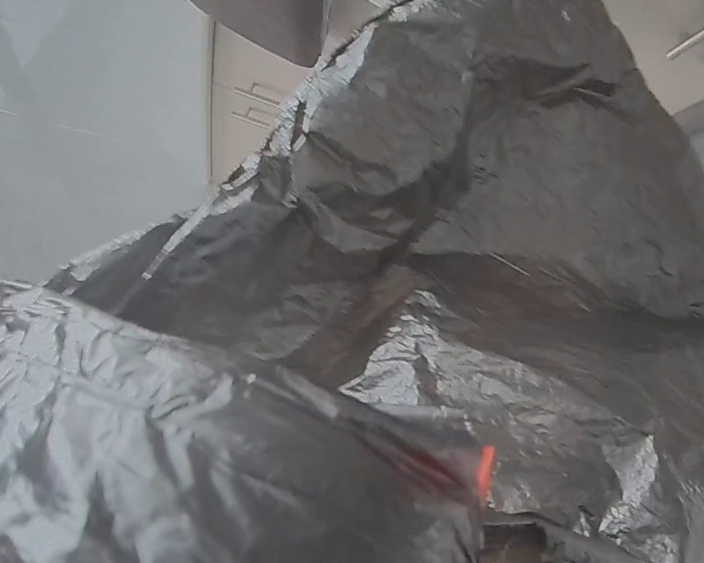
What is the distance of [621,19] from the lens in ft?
1.497

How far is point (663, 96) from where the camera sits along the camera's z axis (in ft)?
1.734

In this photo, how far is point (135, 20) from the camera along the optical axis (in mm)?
1251

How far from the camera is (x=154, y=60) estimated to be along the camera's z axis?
1.267 meters

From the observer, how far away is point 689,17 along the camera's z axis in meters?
0.402

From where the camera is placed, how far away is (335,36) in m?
0.630

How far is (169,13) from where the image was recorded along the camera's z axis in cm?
127.9

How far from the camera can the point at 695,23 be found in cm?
40.4
